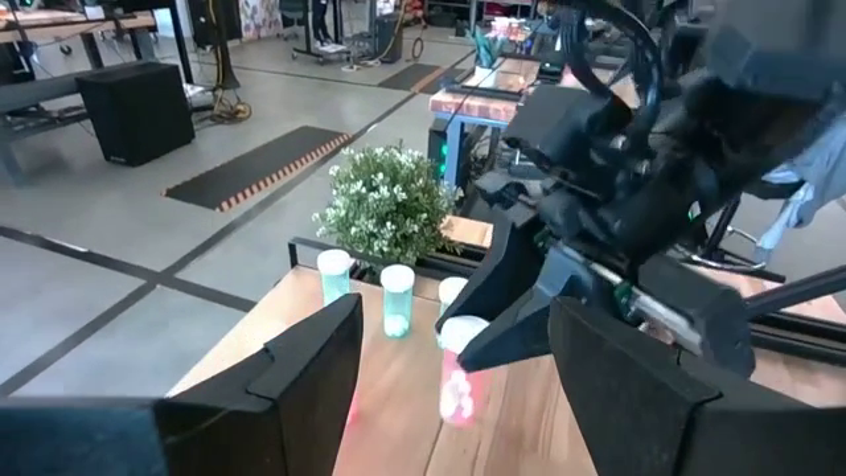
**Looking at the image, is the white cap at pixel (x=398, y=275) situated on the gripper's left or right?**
left

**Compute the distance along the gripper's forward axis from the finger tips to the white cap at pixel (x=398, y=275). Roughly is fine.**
around 22 centimeters

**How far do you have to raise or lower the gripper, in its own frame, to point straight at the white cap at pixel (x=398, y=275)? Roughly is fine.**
down: 9 centimeters

